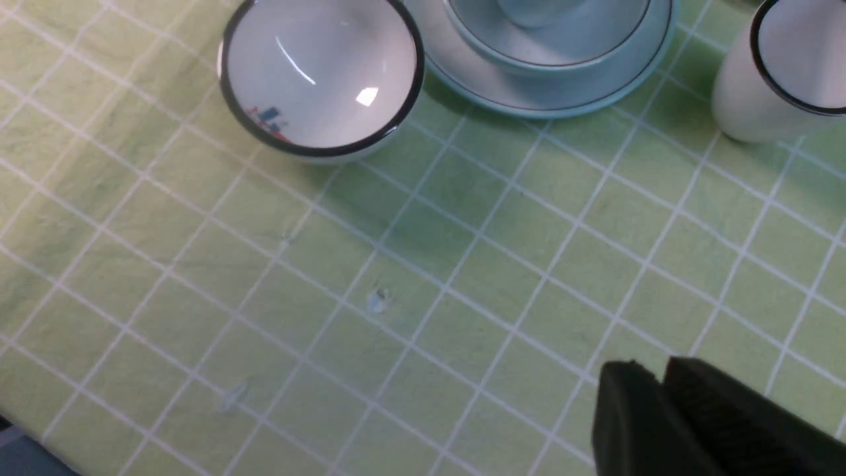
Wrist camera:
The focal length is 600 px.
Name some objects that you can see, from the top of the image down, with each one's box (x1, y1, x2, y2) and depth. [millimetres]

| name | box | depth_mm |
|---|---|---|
| white bowl | [218, 0, 424, 164] | 364 |
| white plate | [405, 0, 677, 118] | 377 |
| white mug | [712, 0, 846, 142] | 330 |
| white plate | [444, 0, 650, 72] | 355 |

